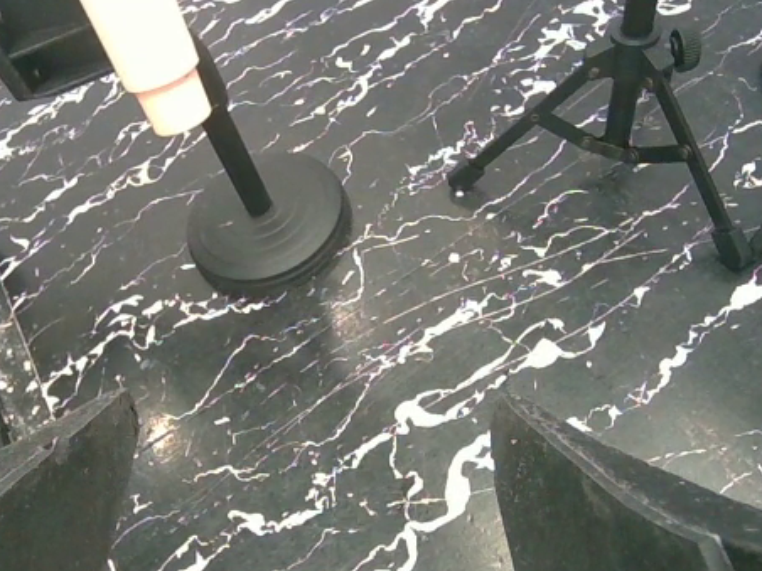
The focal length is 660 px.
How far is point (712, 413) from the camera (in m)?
0.313
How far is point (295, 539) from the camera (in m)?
0.334
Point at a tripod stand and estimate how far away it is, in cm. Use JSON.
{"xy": [643, 59], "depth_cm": 31.5}
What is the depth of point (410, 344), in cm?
37.2
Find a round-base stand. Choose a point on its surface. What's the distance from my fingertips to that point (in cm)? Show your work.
Where the fingertips would meet: pixel (309, 408), depth ≈ 14.9 cm
Round-base stand: pixel (250, 255), depth ≈ 41.6 cm
Ahead = object depth - fingertip depth = 41.6 - 14.9 = 26.7 cm
Right of the fingertips ≈ -4.0 cm
Down from the fingertips ≈ -6.0 cm
Total distance = √(ahead² + right² + down²) = √(26.7² + (-4.0)² + (-6.0)²) = 27.7 cm
